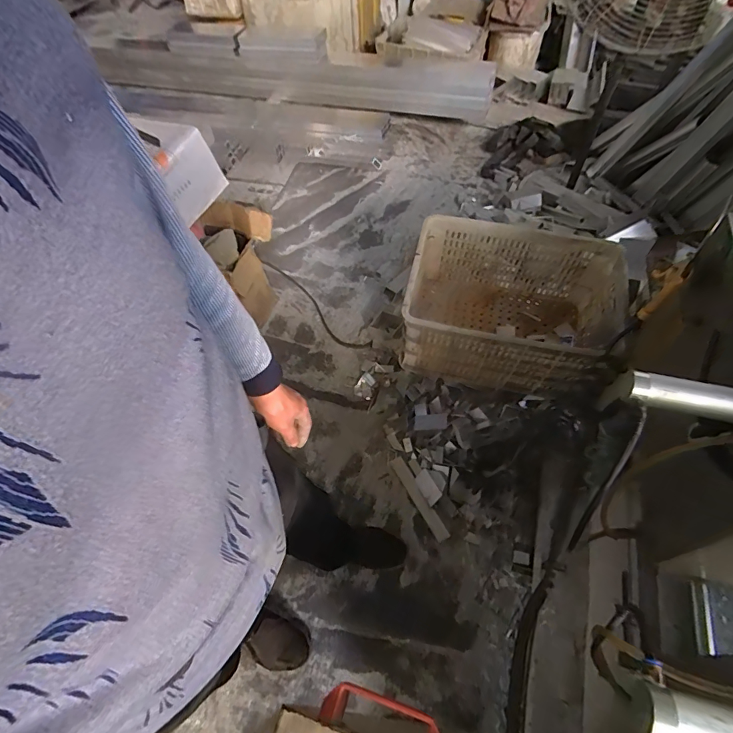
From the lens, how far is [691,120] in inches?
63.60

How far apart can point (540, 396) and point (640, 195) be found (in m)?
1.291

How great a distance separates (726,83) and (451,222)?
4.199ft

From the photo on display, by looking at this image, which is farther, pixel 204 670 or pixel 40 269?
pixel 204 670

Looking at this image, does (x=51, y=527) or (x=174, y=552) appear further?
(x=174, y=552)

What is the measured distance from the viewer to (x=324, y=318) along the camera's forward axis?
1.614 metres

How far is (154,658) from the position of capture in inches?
10.85

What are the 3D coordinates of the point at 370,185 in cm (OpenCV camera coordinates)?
(1.9, -79.7, 192.3)

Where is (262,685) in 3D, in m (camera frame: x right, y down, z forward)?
(-0.248, 0.763, 1.044)

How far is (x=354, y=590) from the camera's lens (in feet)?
3.765

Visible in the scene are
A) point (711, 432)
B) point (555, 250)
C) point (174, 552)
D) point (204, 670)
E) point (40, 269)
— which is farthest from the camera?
point (555, 250)

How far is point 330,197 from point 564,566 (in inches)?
65.27

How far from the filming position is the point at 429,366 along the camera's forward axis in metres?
1.179

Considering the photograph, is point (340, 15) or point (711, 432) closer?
point (711, 432)

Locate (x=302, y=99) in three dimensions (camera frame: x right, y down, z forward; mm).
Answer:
(-305, -1279, 2092)

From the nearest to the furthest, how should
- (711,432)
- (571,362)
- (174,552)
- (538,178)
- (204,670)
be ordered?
(174,552), (204,670), (711,432), (571,362), (538,178)

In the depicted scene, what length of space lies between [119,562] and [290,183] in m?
2.006

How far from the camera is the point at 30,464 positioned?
0.164 meters

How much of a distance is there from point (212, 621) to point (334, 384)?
118.3cm

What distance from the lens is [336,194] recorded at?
1943 millimetres

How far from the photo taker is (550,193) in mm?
1694

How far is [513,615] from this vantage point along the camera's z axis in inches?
41.76

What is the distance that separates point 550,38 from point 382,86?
960mm
